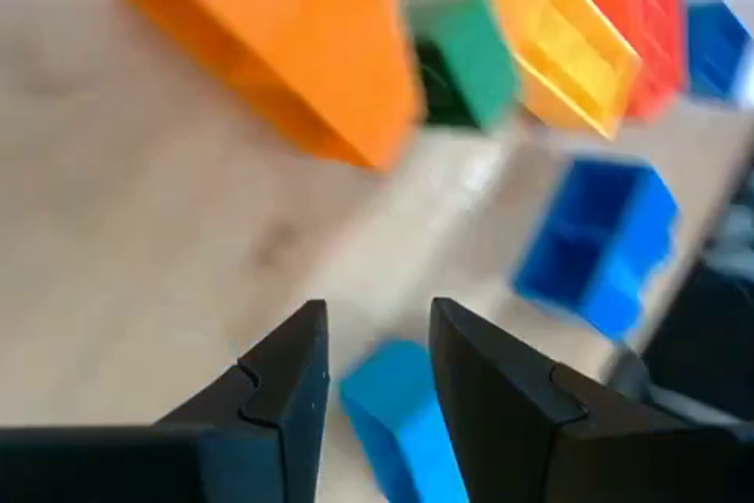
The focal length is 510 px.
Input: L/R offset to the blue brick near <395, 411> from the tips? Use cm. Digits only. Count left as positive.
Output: -0.9
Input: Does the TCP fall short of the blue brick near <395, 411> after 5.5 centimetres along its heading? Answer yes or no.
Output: no
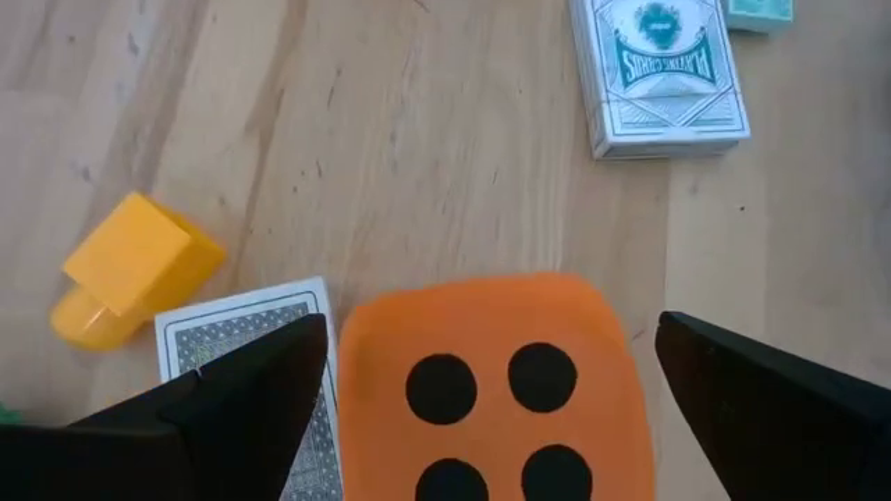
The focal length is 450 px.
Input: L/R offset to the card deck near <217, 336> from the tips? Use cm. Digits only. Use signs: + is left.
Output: 9.7
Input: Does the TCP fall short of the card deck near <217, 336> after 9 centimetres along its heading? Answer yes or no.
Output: no
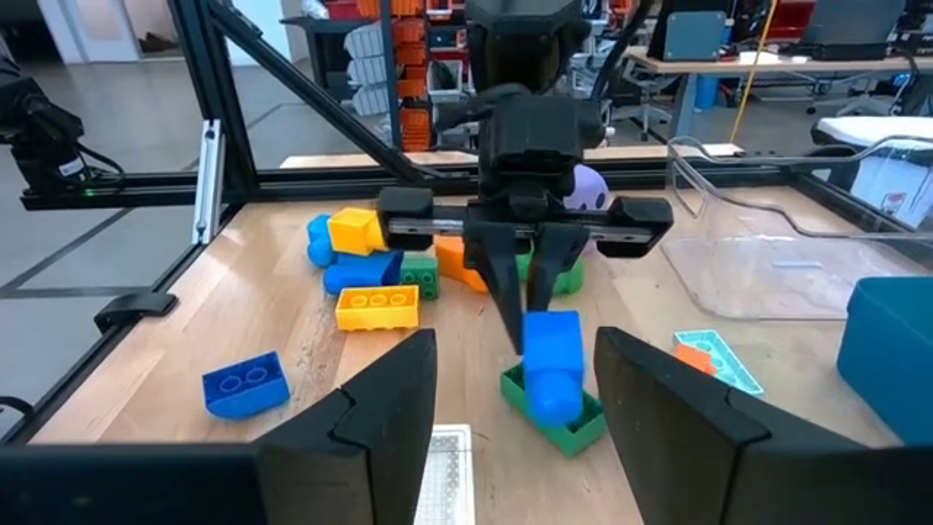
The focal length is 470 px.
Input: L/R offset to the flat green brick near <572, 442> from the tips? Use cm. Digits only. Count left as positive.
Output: -4.8
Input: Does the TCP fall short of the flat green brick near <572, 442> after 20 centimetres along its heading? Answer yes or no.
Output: no
